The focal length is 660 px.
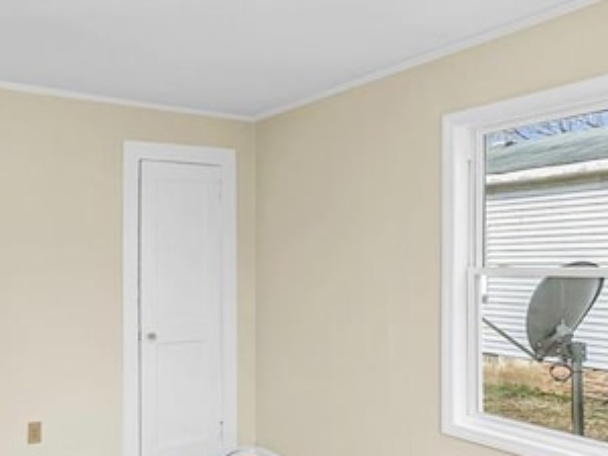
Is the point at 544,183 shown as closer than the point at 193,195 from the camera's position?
Yes

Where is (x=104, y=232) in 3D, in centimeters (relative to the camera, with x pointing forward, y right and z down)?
(406, -126, 2)

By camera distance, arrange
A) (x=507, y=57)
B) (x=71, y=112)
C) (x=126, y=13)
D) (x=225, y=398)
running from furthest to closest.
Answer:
1. (x=225, y=398)
2. (x=71, y=112)
3. (x=507, y=57)
4. (x=126, y=13)

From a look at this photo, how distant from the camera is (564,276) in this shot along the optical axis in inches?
125

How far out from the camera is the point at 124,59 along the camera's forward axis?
3380mm

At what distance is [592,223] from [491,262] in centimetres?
52

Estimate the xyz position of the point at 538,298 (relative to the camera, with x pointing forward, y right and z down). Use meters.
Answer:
(3.31, 1.05, 0.34)

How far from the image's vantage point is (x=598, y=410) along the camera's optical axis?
3.09m

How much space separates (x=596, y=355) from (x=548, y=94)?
44.7 inches

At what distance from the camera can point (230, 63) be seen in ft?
11.7

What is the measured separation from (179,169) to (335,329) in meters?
1.48

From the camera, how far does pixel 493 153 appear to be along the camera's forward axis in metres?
3.52

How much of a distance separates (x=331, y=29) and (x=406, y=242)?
3.93ft

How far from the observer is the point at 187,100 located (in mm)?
4259

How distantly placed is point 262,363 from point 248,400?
30 cm

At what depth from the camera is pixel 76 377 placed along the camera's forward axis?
388cm

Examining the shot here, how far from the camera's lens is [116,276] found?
13.4 feet

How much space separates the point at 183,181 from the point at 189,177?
6 cm

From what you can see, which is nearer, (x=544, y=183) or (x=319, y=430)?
(x=544, y=183)

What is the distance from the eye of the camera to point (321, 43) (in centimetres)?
335

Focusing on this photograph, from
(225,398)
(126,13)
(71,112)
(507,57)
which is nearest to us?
(126,13)

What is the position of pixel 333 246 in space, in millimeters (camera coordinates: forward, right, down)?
(4163, 159, 116)
